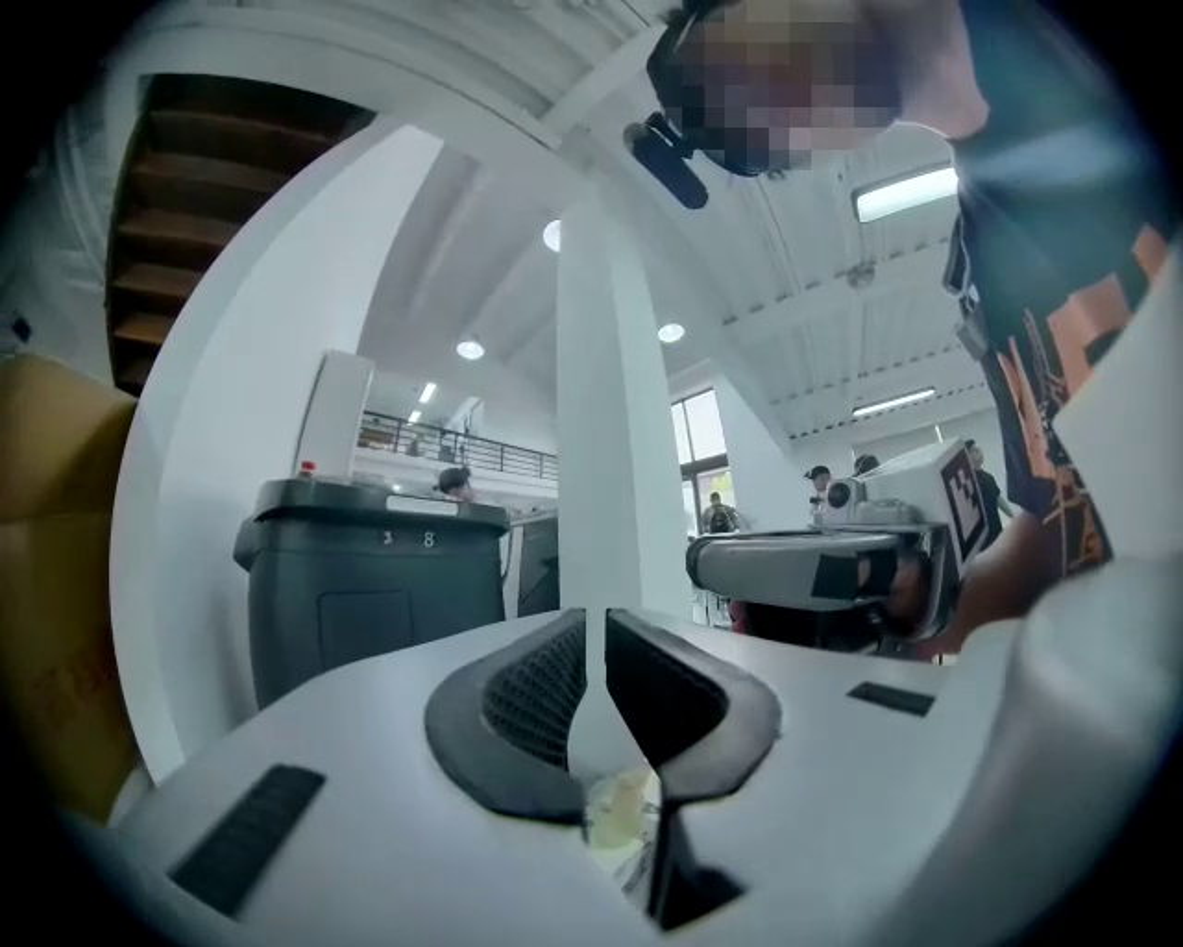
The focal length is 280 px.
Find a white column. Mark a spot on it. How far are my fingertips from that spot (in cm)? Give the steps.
Where the fingertips would meet: at (614, 598), depth ≈ 11.0 cm
White column: at (609, 426), depth ≈ 64.6 cm
Forward = object depth − fingertip depth = 64.6 − 11.0 = 53.6 cm
Right of the fingertips ≈ 2.4 cm
Down from the fingertips ≈ -15.7 cm
Straight-line distance = √(forward² + right² + down²) = √(53.6² + 2.4² + (-15.7)²) = 55.9 cm
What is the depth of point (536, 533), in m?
0.952
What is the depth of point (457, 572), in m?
0.521
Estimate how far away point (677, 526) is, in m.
0.611
